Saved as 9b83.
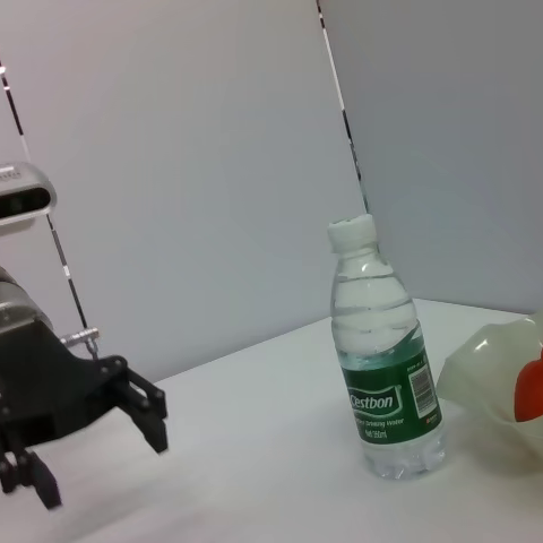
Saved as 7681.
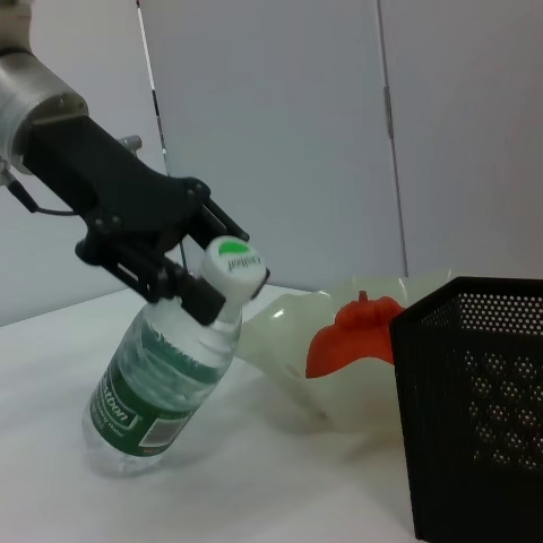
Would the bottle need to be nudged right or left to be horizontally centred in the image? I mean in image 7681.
Right
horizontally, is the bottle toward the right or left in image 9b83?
Right
